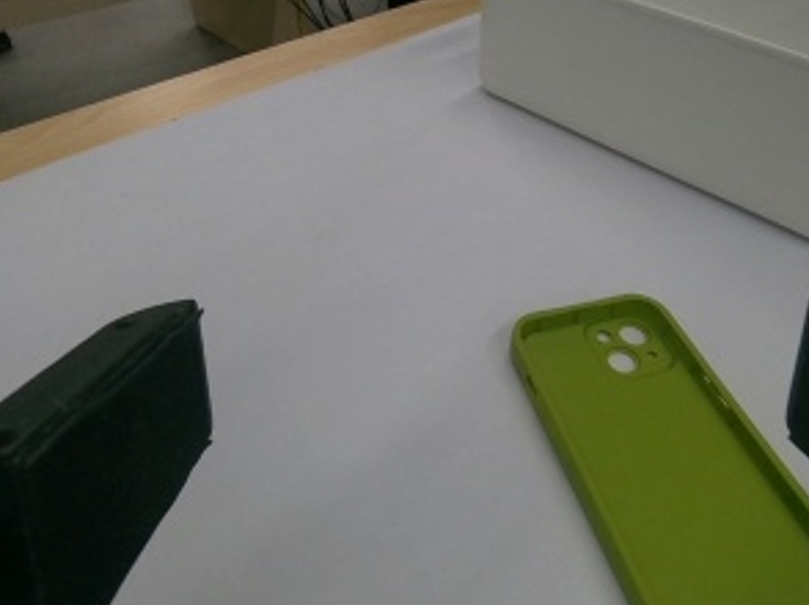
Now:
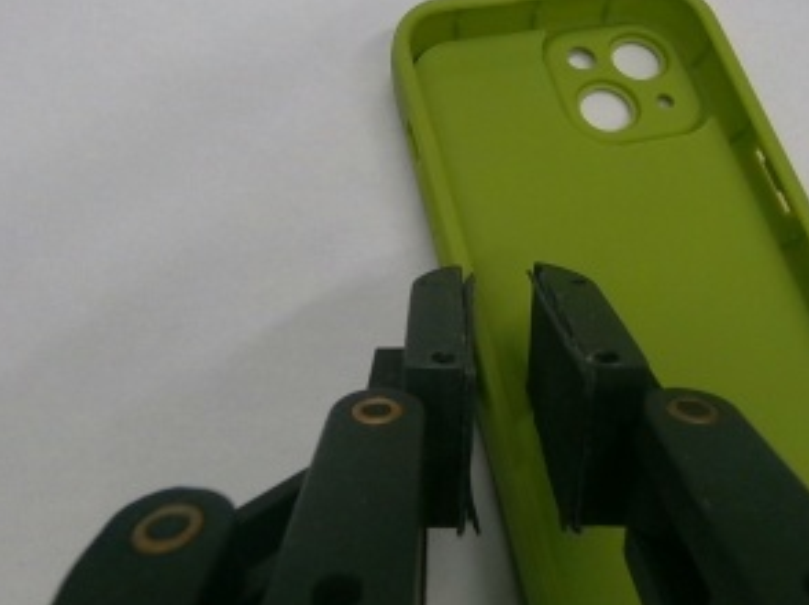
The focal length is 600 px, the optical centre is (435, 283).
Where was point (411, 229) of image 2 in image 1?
[534, 429]
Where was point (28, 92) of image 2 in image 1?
[326, 370]
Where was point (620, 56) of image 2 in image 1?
[624, 333]
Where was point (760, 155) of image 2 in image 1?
[707, 379]
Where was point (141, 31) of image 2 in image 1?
[375, 336]
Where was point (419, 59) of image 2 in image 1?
[524, 343]
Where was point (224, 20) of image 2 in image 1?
[416, 328]
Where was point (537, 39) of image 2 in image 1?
[580, 328]
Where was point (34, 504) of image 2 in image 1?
[373, 577]
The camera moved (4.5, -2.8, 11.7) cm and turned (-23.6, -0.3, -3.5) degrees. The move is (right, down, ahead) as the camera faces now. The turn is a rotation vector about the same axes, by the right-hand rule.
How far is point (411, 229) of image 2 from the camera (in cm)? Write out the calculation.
Match in image 1: (534, 429)
Lens distortion: small
With the camera's turn undone = (534, 429) rotated by (23.6, 0.3, 3.5) degrees = (534, 184)
Shift in x = 534 - 411 = 123 px
Pixels from centre = 534 - 435 = 99 px
Depth = (focal length * move right - pixels from centre * move ahead) / shift = (600 * 4.5 - 99 * 11.7) / 123 = (2700 - 1158.3) / 123 = 1541.7 / 123 = 12.5 cm
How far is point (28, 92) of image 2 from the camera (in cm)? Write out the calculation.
Match in image 1: (326, 370)
Lens distortion: small
With the camera's turn undone = (326, 370) rotated by (23.6, 0.3, 3.5) degrees = (329, 111)
Shift in x = 329 - 28 = 301 px
Pixels from centre = 329 - 435 = -106 px
Depth = (focal length * move right - pixels from centre * move ahead) / shift = (600 * 4.5 - (-106) * 11.7) / 301 = (2700 - (-1240.2)) / 301 = 3940.2 / 301 = 13.1 cm
